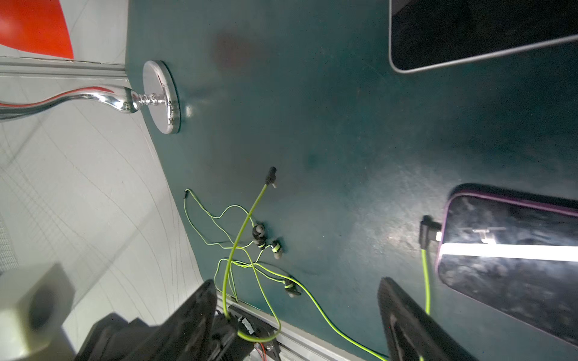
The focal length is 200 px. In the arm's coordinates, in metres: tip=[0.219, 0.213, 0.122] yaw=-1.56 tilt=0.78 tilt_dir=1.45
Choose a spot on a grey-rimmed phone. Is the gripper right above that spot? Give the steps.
Grey-rimmed phone: pixel (469, 30)
Where the gripper would land: (389, 205)
Error right in the picture ≈ 0.025 m
Error up in the picture ≈ 0.113 m
Picture right, in the arm's axes = (cos(yaw), sin(yaw)) = (cos(-1.56), sin(-1.56)) = (0.011, -1.000)
Picture up, in the arm's axes = (-sin(yaw), cos(yaw)) = (1.000, 0.011)
Move = error right · picture right + error up · picture up = 0.025 · (0.011, -1.000) + 0.113 · (1.000, 0.011) = (0.113, -0.024) m
Target = tip + move = (0.219, 0.213) + (0.113, -0.024) = (0.332, 0.189) m
Length of the move = √(0.113² + (-0.024)²) = 0.116 m
Lined up (within 0.02 m)? 0.116 ≥ 0.02, so no
